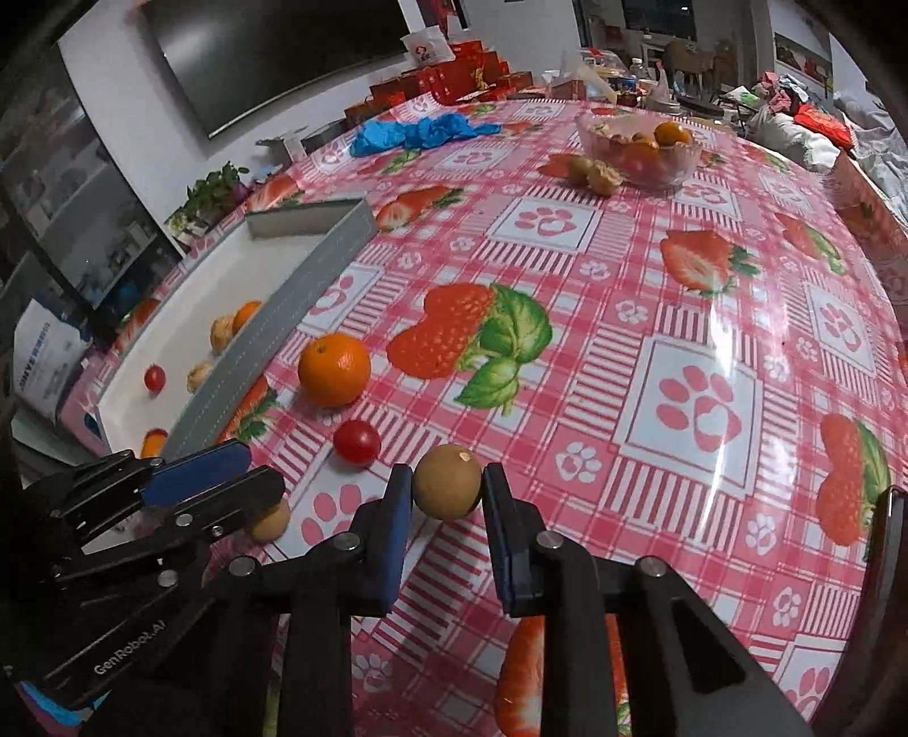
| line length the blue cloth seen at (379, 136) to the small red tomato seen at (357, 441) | 51 centimeters. |
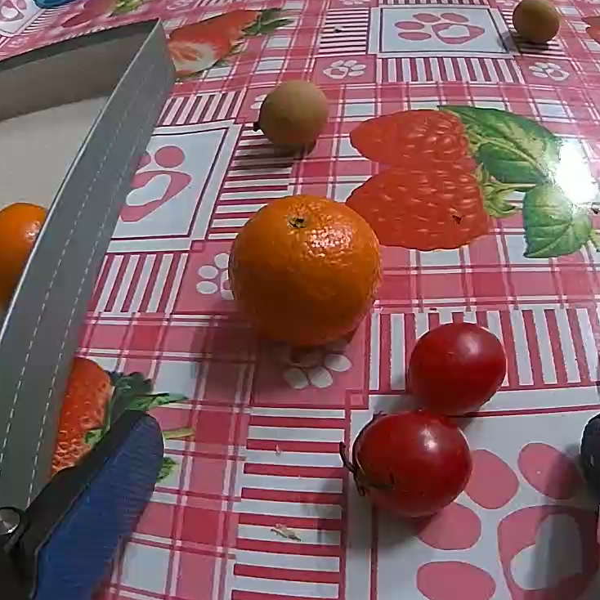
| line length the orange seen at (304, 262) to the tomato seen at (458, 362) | 4 centimeters. |
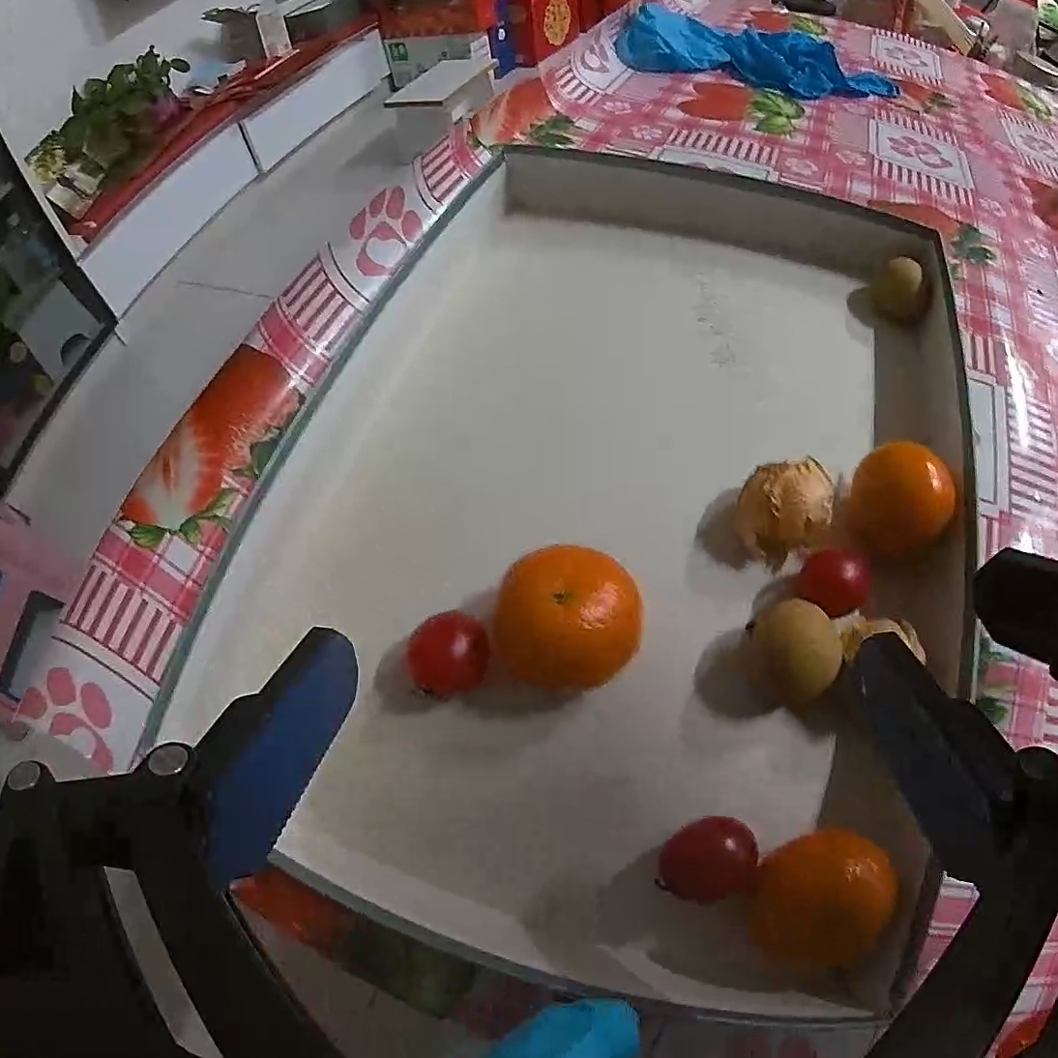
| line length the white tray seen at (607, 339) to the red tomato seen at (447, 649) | 13 centimeters. |
